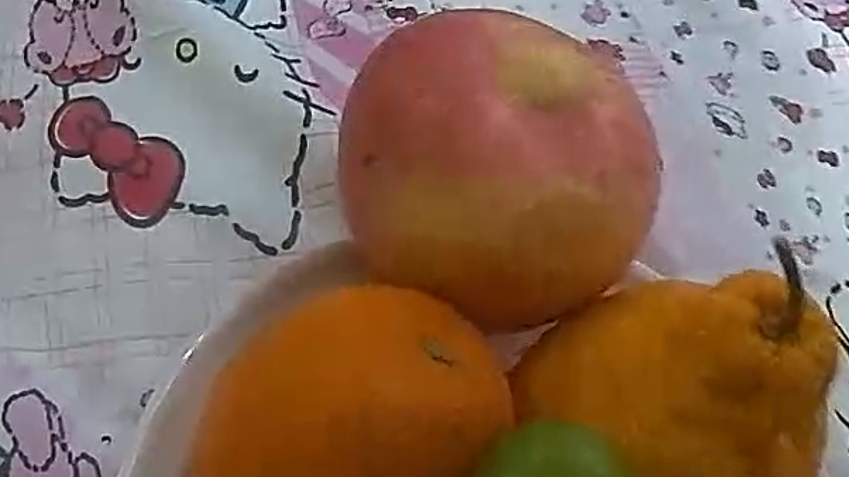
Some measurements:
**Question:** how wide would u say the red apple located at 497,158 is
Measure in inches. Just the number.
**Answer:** 3

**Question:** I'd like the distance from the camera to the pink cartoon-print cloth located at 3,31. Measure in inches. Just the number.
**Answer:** 11

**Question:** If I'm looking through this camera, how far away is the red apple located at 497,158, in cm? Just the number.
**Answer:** 19

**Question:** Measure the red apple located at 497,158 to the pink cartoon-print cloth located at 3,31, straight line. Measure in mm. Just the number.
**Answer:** 211

